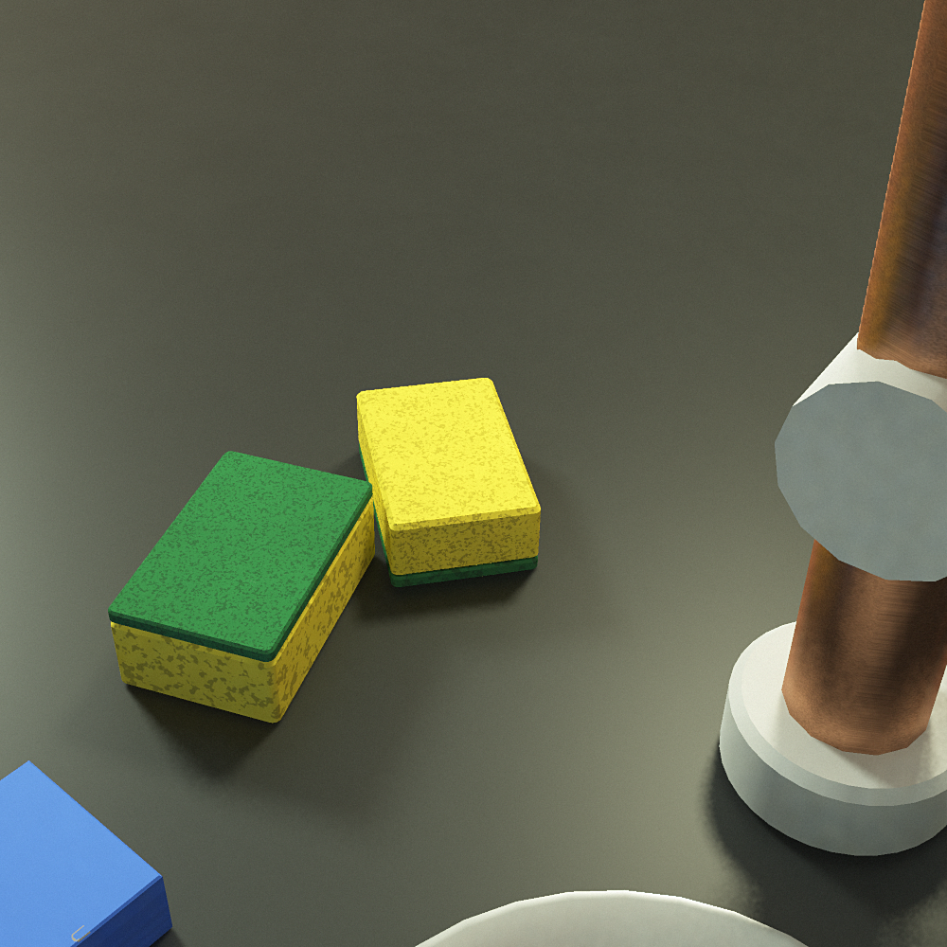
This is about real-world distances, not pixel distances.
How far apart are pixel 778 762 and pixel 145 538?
28.7cm

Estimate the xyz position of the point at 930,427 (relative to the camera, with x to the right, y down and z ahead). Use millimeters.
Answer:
(123, -12, 390)

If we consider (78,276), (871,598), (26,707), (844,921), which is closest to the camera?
(871,598)

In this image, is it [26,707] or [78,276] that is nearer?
[26,707]

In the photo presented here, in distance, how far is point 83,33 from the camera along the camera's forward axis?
3.419 ft

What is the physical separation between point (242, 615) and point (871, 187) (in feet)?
1.73

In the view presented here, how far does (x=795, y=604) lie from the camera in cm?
59.6

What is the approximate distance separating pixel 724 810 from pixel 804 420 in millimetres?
168

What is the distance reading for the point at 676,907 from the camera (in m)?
0.46

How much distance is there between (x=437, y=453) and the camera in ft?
2.02

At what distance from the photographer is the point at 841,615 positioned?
0.46 metres

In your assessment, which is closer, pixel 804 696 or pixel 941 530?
pixel 941 530

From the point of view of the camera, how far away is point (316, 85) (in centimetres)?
98.0

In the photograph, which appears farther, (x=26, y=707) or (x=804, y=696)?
(x=26, y=707)

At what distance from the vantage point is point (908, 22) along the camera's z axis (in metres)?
1.08

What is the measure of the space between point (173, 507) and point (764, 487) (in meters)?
0.27

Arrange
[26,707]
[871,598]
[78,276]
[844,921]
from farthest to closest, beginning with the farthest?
[78,276], [26,707], [844,921], [871,598]

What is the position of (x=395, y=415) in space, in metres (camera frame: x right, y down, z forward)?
(-0.034, -0.026, 0.636)

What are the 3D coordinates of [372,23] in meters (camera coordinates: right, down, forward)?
(-0.074, -0.332, 1.065)

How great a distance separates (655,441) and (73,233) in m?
0.36

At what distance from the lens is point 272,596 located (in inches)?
21.19

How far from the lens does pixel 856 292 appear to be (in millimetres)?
785

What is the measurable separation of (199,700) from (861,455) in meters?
0.27
